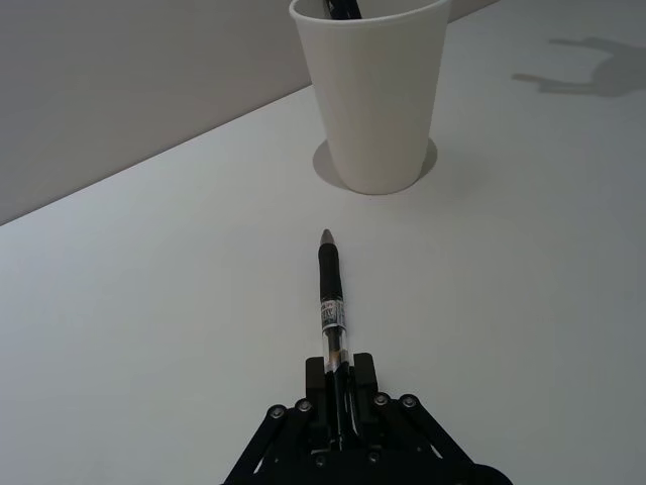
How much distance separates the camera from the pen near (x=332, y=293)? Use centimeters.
19.9 centimetres
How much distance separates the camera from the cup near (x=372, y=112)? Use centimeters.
21.7 centimetres
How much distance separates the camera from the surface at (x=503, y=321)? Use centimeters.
19.2 centimetres
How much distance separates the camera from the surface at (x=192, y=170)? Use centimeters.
32.1 centimetres
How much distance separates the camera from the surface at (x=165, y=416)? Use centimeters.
18.1 centimetres
